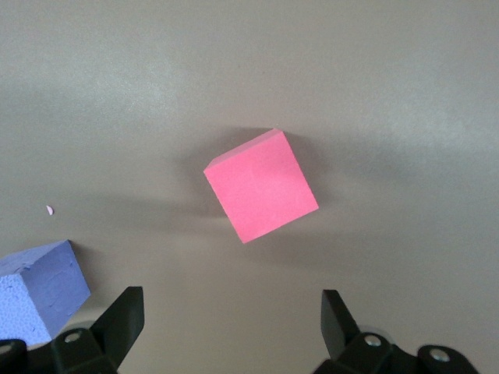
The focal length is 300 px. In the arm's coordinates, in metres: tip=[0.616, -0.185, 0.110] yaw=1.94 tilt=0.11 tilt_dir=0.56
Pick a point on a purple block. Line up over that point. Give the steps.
Purple block: pixel (44, 287)
Spot straight below the gripper: (237, 234)
Offset right in the image ≈ -0.152 m
Offset up in the image ≈ -0.024 m
Image right, in the arm's axes = (cos(yaw), sin(yaw)) = (cos(1.94), sin(1.94)) = (-0.361, 0.933)
Image up, in the arm's axes = (-sin(yaw), cos(yaw)) = (-0.933, -0.361)
Move = offset right · image right + offset up · image up = -0.152 · (-0.361, 0.933) + (-0.024) · (-0.933, -0.361) = (0.077, -0.133) m
Goal = tip + move = (0.616, -0.185) + (0.077, -0.133) = (0.693, -0.318) m
Distance to move = √(0.077² + (-0.133)²) = 0.154 m
Lined up already (within 0.02 m)? 0.154 ≥ 0.02, so no
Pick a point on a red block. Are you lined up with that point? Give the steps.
Red block: pixel (259, 183)
Spot straight below the gripper: (237, 234)
Offset right in the image ≈ 0.017 m
Offset up in the image ≈ 0.058 m
Image right, in the arm's axes = (cos(yaw), sin(yaw)) = (cos(1.94), sin(1.94)) = (-0.361, 0.933)
Image up, in the arm's axes = (-sin(yaw), cos(yaw)) = (-0.933, -0.361)
Move = offset right · image right + offset up · image up = 0.017 · (-0.361, 0.933) + 0.058 · (-0.933, -0.361) = (-0.060, -0.005) m
Goal = tip + move = (0.616, -0.185) + (-0.060, -0.005) = (0.556, -0.190) m
Distance to move = √((-0.060)² + (-0.005)²) = 0.060 m
Lined up (within 0.02 m)? 0.060 ≥ 0.02, so no
